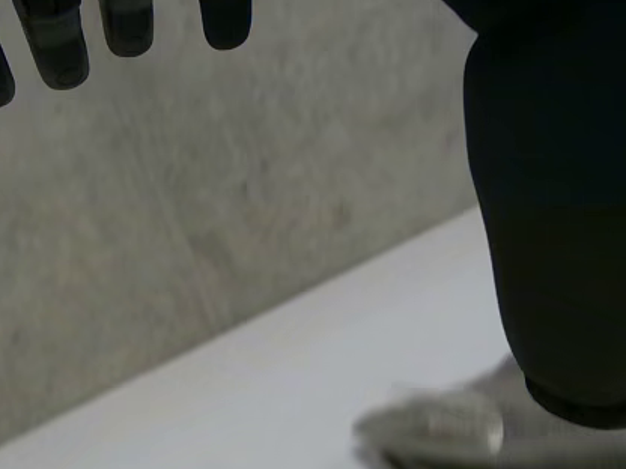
the concrete wall at pixel <68, 253> or point <316, 269> in front: concrete wall at pixel <68, 253>
point <56, 113>/point <310, 6> closer to camera: point <56, 113>
depth reading for point <321, 227> (cm): 76.9
the concrete wall at pixel <68, 253> → point <321, 227> length (cm): 31.4
point <179, 95> depth (from camera) (cm): 68.5
viewer distance to point <197, 320> (cm): 69.3
